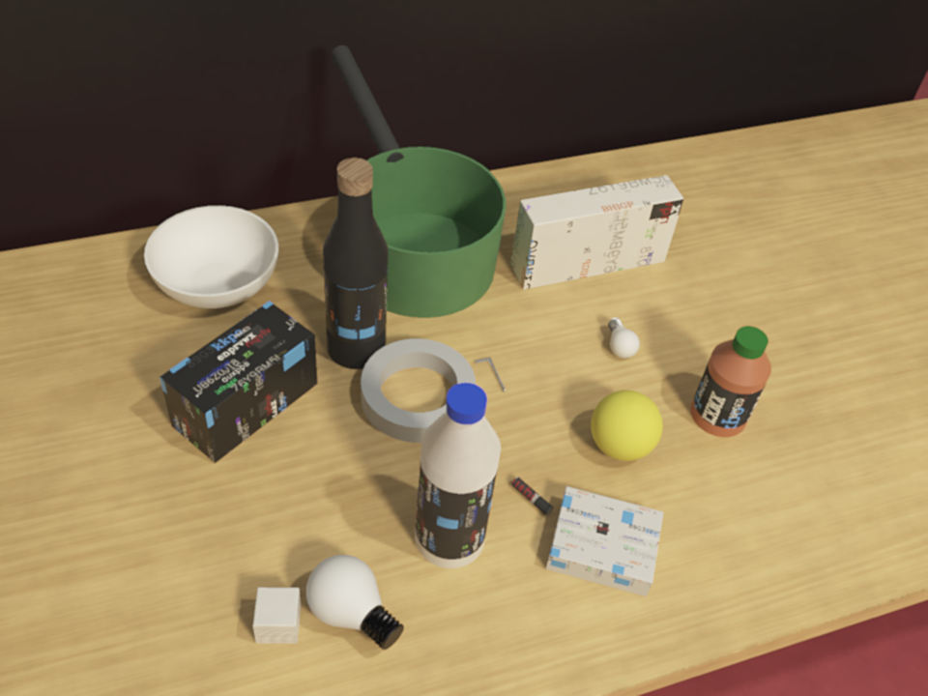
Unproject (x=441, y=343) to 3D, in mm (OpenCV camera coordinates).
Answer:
(-23, -4, 1011)

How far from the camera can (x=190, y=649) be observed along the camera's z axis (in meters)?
0.808

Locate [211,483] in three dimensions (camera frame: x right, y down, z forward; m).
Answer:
(-0.229, 0.123, 0.911)

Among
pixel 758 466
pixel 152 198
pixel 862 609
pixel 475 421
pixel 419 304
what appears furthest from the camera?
pixel 152 198

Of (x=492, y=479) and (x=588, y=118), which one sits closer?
(x=492, y=479)

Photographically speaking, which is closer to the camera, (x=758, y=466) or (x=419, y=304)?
(x=758, y=466)

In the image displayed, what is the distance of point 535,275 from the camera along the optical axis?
109.2 cm

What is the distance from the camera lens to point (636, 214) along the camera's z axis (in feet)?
3.516

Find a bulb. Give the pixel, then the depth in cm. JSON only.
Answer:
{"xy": [623, 339], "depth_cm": 102.8}

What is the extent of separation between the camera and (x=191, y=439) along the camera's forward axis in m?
0.930

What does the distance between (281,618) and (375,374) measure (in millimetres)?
268

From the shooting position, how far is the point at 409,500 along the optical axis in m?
0.915

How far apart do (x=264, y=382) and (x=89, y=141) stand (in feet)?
1.670

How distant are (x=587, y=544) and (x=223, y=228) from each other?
1.725 feet

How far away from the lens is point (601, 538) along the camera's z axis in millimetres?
874

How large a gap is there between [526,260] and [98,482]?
0.482 metres

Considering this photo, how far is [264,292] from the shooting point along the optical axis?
1072 millimetres

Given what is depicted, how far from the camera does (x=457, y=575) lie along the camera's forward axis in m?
0.869

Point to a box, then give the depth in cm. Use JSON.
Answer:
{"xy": [606, 541], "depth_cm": 87.2}
